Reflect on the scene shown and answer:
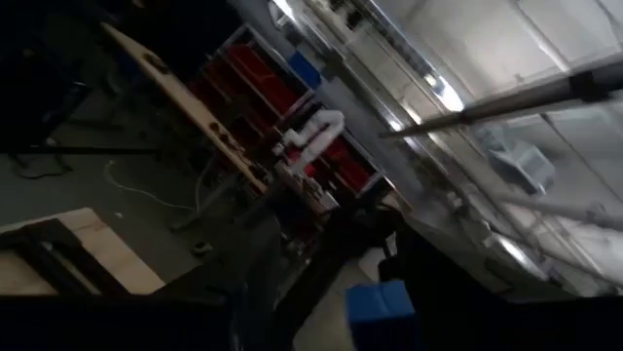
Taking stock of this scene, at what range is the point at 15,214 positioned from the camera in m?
1.524

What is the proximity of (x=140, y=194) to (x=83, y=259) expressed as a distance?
2.270 metres

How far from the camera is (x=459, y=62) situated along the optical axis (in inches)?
129.25

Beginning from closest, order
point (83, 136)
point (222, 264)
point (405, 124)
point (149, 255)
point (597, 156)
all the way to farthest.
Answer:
point (222, 264) → point (149, 255) → point (83, 136) → point (597, 156) → point (405, 124)

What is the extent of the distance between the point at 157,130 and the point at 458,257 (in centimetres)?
398.7

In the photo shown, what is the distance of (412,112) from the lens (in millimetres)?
4189

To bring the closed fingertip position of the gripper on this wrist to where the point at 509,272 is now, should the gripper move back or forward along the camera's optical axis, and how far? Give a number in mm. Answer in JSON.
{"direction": "back", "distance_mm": 42}

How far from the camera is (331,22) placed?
13.690 feet

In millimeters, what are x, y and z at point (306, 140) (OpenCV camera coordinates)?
(-63, -314, 2668)

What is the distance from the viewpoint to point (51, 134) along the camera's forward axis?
1976mm

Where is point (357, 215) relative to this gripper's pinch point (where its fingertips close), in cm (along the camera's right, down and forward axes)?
(6.1, 4.2, 40.1)

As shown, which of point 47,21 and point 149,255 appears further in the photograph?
point 47,21

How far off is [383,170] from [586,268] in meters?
2.738

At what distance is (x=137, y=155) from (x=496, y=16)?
335.7 centimetres

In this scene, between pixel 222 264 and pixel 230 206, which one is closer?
pixel 222 264

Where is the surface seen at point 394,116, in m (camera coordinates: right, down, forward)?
(1.158, -0.878, 4.495)

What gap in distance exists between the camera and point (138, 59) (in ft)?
8.202

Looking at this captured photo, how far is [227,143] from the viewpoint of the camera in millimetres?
2681

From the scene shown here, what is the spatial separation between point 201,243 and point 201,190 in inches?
24.56

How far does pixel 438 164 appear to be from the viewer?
14.666 feet

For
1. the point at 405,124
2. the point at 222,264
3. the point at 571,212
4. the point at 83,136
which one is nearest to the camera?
the point at 222,264

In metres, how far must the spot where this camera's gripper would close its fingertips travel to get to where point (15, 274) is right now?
0.538

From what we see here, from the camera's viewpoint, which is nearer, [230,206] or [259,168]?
[259,168]

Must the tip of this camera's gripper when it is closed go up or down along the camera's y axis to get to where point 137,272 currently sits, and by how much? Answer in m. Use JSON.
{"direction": "down", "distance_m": 0.164}

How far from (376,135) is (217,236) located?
2.666 meters

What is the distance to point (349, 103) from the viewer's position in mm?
4481

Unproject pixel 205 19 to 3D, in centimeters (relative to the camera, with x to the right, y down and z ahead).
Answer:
(-131.3, -192.4, 381.1)
